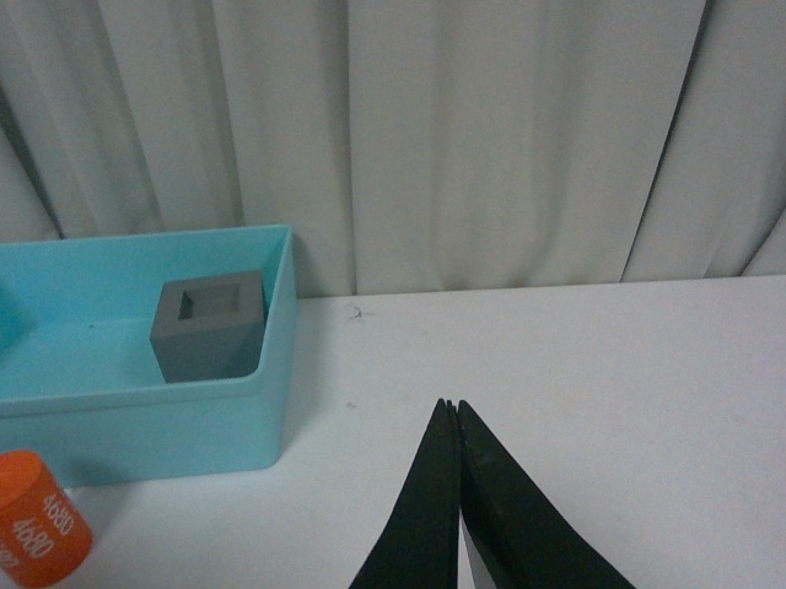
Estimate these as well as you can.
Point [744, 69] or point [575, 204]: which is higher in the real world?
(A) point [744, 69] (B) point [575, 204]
A
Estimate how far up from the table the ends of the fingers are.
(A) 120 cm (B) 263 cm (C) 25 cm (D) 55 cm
C
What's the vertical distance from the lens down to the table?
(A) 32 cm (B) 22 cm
A
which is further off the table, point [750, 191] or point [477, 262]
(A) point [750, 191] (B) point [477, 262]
A
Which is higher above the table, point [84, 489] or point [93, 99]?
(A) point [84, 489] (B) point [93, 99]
B
